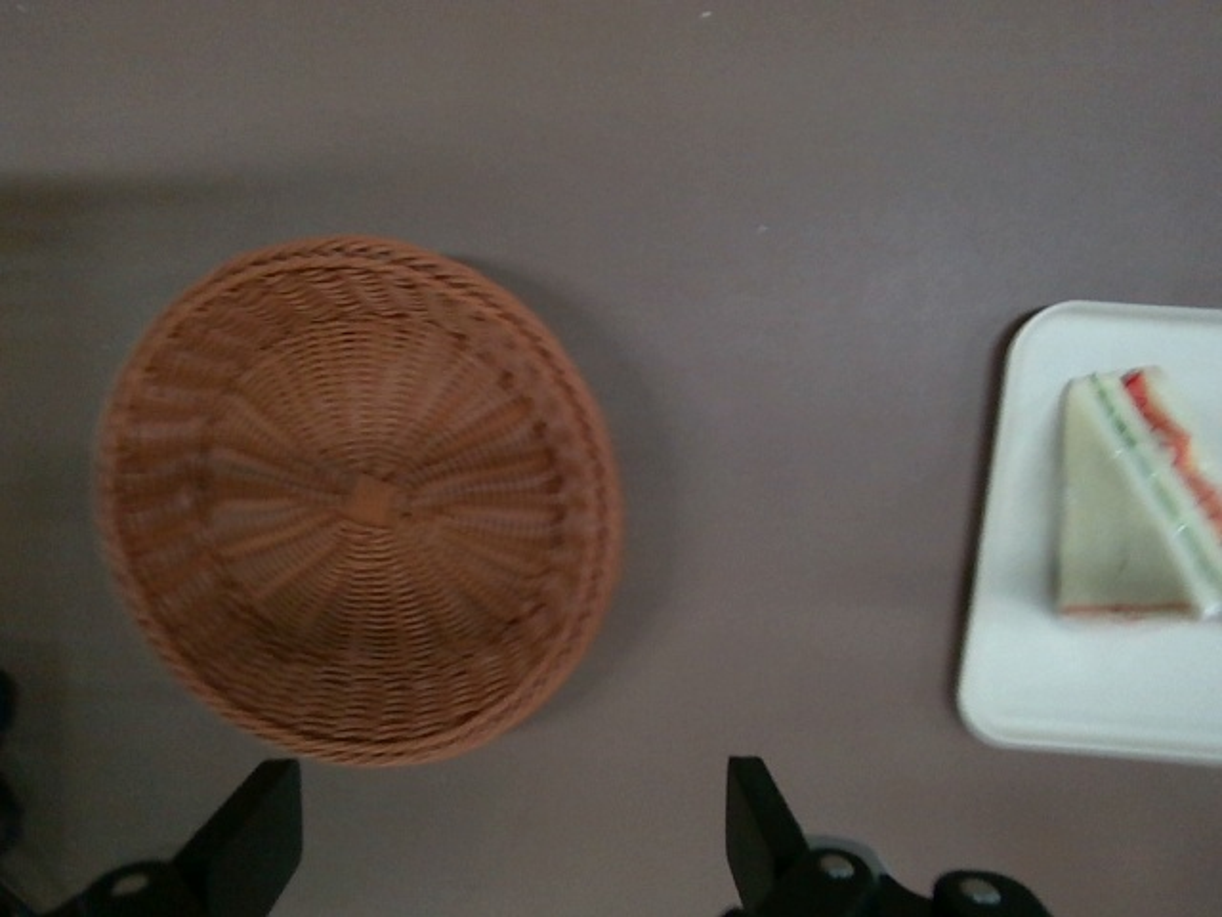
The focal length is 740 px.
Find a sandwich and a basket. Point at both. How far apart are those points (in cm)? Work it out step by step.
Sandwich: pixel (1137, 497), depth ≈ 40.2 cm
Basket: pixel (358, 497), depth ≈ 45.1 cm
Difference across the image ≈ 44.2 cm
Depth difference = 45.1 - 40.2 = 4.9 cm
Total distance = sqrt(difference across the image^2 + depth difference^2) = sqrt(44.2^2 + 4.9^2) = 44.5 cm
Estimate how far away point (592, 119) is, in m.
0.432
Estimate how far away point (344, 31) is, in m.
0.433
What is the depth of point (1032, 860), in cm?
46.4
